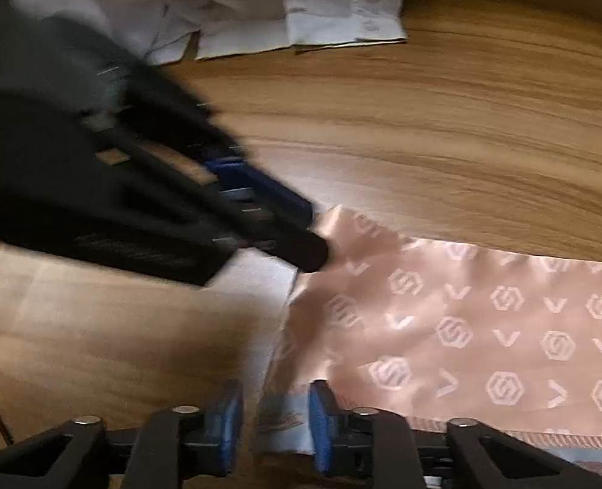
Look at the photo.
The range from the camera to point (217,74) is 370 millimeters.
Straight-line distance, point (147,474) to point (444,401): 161 millimeters.
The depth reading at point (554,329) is 201 millimeters.
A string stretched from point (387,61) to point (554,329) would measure 251 millimeters.
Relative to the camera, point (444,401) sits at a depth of 193 millimeters.
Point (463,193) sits 263 millimeters from the camera.
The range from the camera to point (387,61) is 352 millimeters.
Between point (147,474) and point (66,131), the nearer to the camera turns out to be point (147,474).
